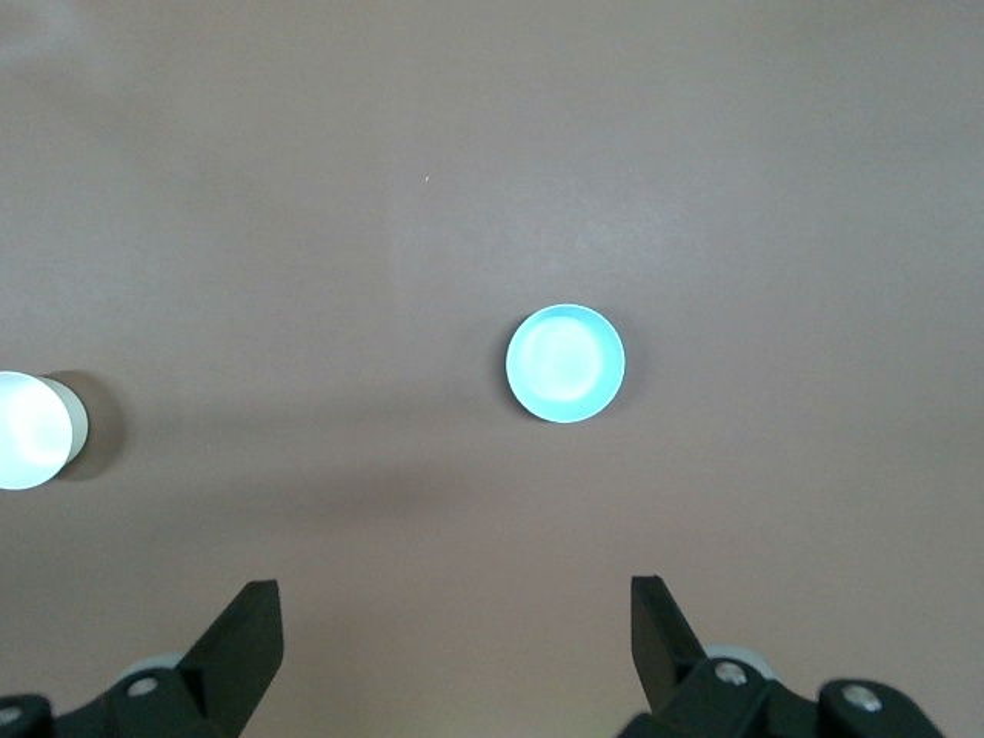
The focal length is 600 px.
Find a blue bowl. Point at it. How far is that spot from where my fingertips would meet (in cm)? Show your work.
Where the fingertips would meet: pixel (456, 588), depth ≈ 16.4 cm
Blue bowl: pixel (565, 357), depth ≈ 63.9 cm
Forward = object depth - fingertip depth = 63.9 - 16.4 = 47.5 cm
Right of the fingertips ≈ 8.5 cm
Down from the fingertips ≈ -7.5 cm
Distance = √(forward² + right² + down²) = √(47.5² + 8.5² + (-7.5)²) = 48.8 cm
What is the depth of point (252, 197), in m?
0.613
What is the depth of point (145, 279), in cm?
62.2
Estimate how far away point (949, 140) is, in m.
0.616
